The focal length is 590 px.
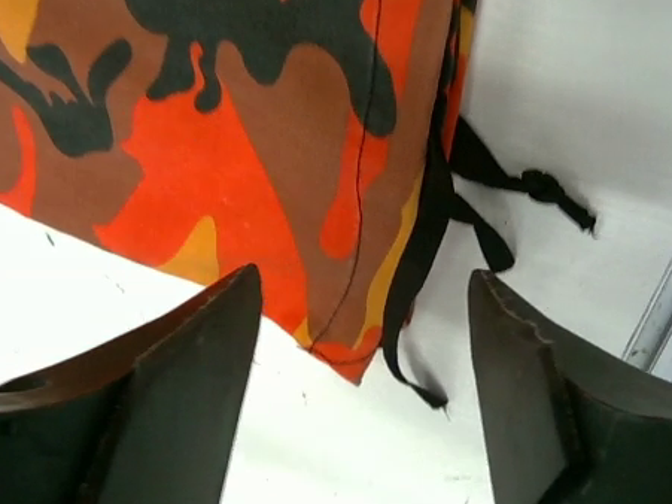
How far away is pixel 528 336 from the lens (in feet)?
0.321

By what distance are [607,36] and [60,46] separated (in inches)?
8.19

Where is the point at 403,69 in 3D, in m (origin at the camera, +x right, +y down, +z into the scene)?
(0.022, -0.059, 0.185)

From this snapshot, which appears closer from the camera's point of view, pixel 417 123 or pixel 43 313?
pixel 417 123

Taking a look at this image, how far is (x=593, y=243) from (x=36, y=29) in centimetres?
23.2

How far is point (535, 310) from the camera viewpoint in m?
0.113

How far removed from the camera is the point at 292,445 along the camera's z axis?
1.024 ft

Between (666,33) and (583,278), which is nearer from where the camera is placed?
(666,33)

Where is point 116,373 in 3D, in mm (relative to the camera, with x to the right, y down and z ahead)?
(-30, 17, 84)

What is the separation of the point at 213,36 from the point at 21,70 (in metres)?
0.101

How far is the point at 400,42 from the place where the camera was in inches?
7.13

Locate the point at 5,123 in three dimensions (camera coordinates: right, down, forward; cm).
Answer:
(-15.1, -5.9, 27.7)

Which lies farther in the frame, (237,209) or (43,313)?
(43,313)

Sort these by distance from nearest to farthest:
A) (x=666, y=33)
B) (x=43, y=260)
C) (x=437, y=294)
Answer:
(x=666, y=33) < (x=437, y=294) < (x=43, y=260)

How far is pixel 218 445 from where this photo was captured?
0.116 metres

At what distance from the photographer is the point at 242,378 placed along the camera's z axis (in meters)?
0.136

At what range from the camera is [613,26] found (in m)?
0.158

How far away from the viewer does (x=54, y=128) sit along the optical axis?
0.872ft

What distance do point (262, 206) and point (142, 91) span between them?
6.6 centimetres

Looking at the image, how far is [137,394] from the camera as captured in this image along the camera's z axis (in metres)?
0.079

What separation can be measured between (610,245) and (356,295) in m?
0.097

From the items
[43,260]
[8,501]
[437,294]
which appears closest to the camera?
[8,501]

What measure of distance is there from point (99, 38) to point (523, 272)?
0.611 ft
